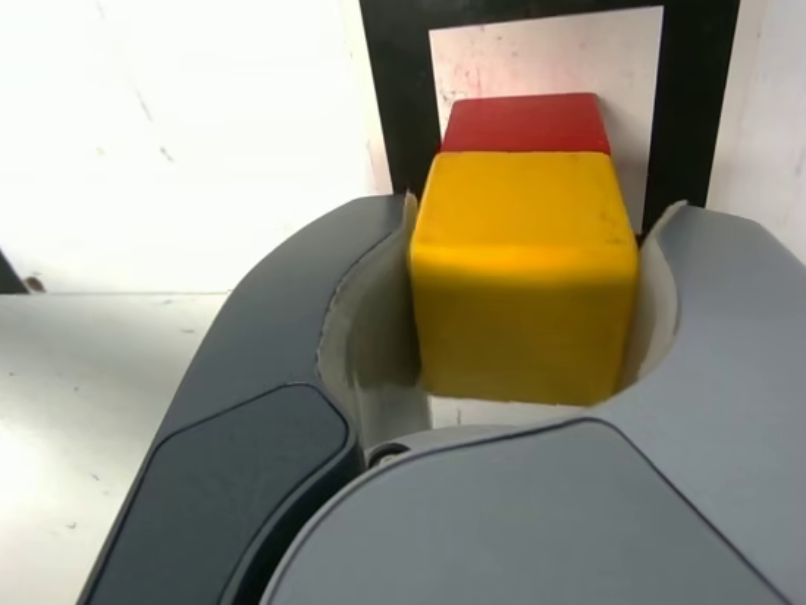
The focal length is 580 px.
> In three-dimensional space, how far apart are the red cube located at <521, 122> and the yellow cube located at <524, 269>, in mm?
Roughly 62mm
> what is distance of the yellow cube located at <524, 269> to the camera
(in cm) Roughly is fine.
Roughly 10cm
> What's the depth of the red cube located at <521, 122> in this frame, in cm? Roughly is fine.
Roughly 15cm
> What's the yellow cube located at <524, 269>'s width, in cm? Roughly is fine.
Roughly 4cm
